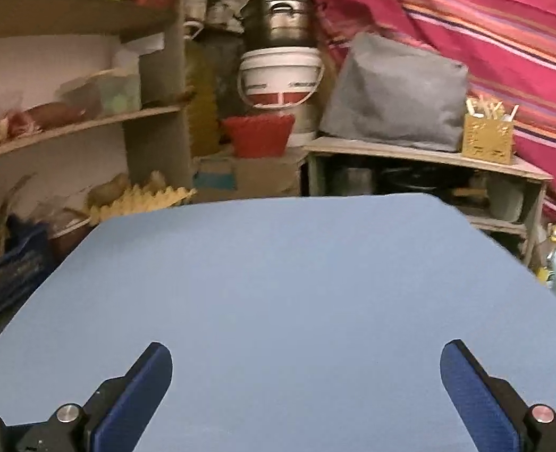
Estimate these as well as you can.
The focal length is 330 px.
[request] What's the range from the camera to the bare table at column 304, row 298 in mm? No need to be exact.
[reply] 357 mm
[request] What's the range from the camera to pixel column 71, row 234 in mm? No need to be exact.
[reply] 625 mm
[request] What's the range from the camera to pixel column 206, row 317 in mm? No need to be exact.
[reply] 335 mm
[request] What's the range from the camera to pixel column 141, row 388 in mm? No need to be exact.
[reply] 83 mm
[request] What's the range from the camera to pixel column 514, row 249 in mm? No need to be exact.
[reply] 915 mm
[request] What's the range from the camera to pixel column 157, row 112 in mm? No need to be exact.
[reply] 822 mm
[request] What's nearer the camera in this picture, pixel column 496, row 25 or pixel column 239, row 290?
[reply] Pixel column 239, row 290
